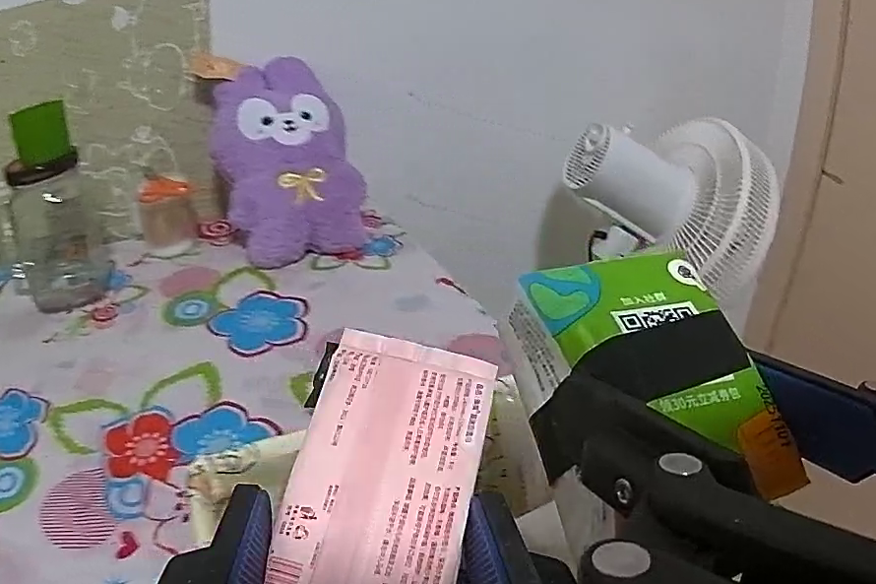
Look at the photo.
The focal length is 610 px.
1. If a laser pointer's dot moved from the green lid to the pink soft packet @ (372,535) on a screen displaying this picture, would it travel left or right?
right
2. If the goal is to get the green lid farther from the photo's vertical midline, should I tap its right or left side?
right
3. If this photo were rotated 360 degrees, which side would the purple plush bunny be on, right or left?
left
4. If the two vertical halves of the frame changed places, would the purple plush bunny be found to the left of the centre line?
no
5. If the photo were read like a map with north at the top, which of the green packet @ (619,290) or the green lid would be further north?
the green lid
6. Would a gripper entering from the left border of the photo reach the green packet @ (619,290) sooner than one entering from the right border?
no
